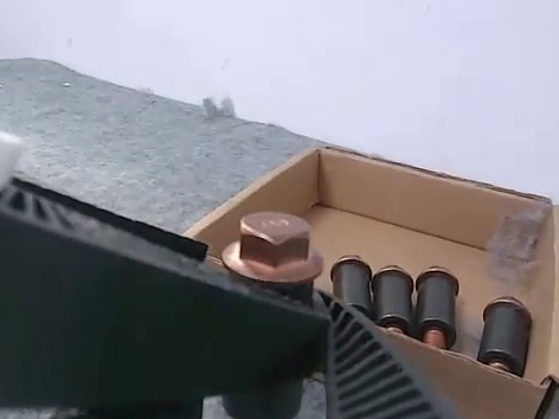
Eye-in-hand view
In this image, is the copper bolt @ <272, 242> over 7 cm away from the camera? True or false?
True
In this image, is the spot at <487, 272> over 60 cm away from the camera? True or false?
False
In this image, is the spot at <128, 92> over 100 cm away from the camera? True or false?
False
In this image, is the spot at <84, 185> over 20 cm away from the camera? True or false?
True
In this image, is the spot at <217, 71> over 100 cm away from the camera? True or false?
False
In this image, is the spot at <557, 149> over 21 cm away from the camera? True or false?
True
